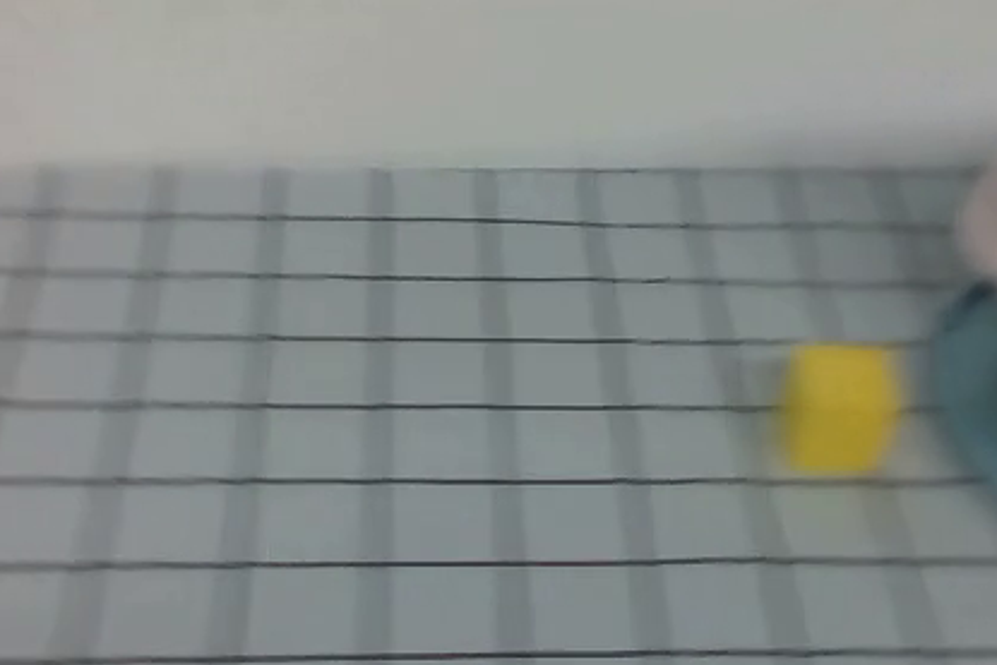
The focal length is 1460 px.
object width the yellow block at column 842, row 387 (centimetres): 4.9
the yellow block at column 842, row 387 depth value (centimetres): 61.2
